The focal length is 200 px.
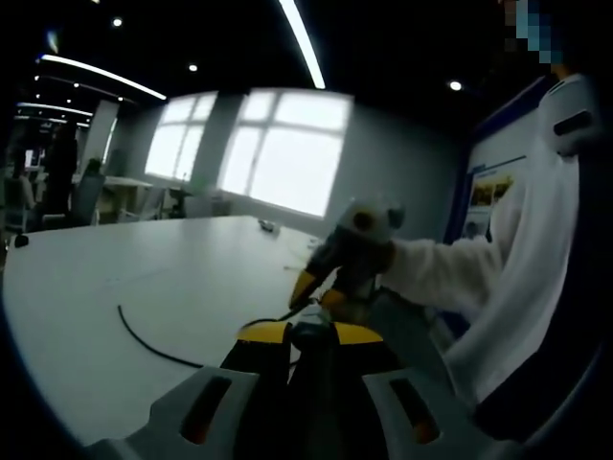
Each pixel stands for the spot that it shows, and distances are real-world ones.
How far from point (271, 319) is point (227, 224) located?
3.940 feet

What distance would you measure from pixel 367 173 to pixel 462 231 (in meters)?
1.310

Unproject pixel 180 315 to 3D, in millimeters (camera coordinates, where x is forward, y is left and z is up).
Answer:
(405, 327, -213)

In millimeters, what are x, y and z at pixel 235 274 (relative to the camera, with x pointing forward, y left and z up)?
(754, 295, -169)

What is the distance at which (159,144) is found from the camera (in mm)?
2911

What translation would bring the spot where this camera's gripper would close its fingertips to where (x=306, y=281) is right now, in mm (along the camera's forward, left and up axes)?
(112, 6, 2)

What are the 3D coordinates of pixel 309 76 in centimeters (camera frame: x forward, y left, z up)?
(226.0, -0.4, 221.0)

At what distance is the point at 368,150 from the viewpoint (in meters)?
2.281

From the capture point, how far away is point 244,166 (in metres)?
2.682

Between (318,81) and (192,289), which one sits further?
(318,81)

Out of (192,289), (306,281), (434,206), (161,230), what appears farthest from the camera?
(434,206)

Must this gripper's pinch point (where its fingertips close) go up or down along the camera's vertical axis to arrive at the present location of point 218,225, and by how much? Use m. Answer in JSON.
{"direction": "up", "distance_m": 0.105}

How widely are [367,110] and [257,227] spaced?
1.994 metres

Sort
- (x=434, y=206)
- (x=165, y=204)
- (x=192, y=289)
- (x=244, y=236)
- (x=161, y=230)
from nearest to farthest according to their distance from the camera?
(x=192, y=289) < (x=161, y=230) < (x=244, y=236) < (x=434, y=206) < (x=165, y=204)

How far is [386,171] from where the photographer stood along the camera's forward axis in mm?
2264

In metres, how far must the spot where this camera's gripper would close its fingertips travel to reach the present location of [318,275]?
0.122

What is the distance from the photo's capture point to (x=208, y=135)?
106.07 inches

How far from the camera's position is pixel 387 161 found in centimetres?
224.6

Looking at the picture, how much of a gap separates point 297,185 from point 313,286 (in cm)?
243.5

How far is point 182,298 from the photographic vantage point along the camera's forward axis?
47.7 centimetres

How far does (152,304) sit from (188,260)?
0.353 meters

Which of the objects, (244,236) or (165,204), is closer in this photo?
(244,236)

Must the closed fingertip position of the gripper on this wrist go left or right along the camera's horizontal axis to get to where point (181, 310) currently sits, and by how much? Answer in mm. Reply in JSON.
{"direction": "left", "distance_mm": 341}

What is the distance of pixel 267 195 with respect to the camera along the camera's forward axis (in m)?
2.668

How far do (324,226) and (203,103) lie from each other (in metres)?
2.956

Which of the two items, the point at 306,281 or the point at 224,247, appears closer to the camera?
the point at 306,281

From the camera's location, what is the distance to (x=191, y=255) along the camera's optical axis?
77.4 centimetres
